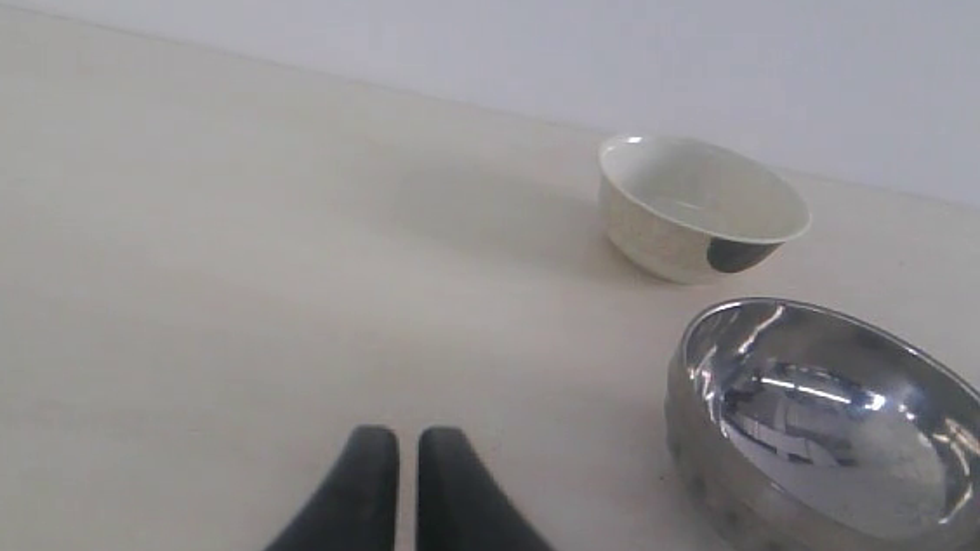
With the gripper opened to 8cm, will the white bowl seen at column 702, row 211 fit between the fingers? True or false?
False
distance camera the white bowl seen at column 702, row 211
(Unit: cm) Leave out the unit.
54.1
